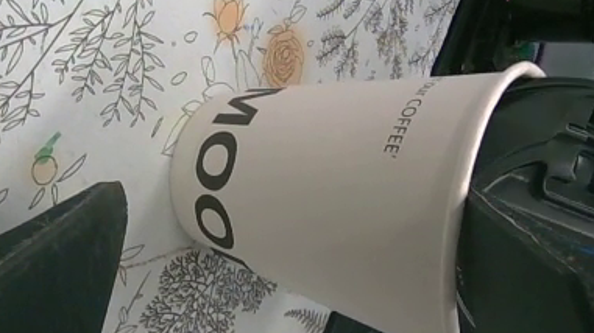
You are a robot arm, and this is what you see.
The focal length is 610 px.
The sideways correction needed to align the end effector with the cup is 0.009 metres right.
